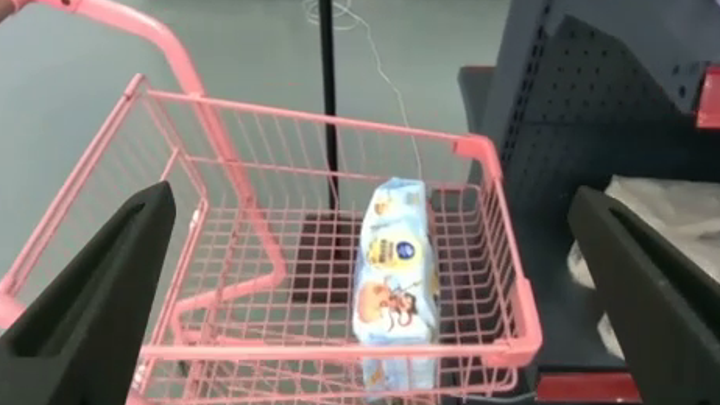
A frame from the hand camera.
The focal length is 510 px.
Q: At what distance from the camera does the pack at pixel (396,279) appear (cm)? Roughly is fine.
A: That's 50 centimeters.
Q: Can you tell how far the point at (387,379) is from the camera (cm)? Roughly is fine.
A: Approximately 48 centimeters.
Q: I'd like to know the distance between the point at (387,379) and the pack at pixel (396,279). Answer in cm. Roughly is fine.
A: It comes to 9 centimeters.
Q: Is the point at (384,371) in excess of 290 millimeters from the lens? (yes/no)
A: yes
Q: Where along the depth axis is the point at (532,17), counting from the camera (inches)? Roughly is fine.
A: Close to 26 inches.
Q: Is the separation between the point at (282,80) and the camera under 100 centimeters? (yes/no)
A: no
